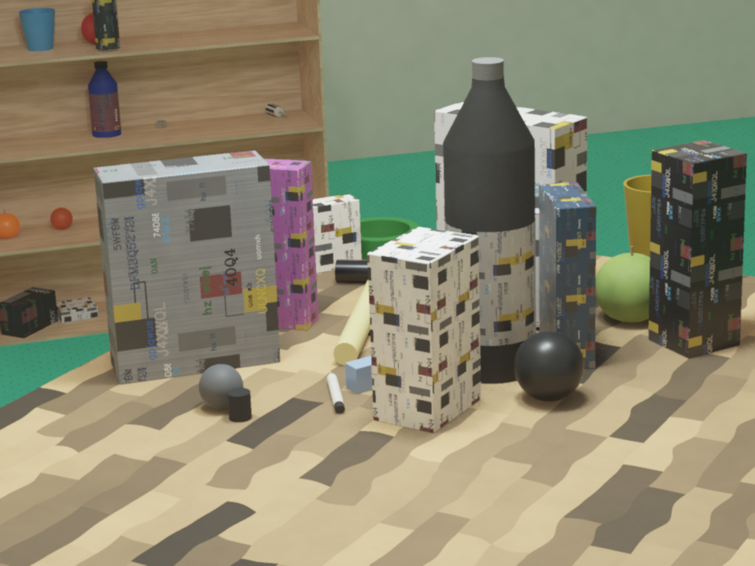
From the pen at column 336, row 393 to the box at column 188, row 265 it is 0.2 metres.
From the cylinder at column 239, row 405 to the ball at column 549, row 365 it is 0.3 metres.
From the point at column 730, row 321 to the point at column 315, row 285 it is 0.4 metres.
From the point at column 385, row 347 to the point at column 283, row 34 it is 2.4 metres.
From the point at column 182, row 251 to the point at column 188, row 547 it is 0.4 metres.
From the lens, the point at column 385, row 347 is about 1.6 metres away.
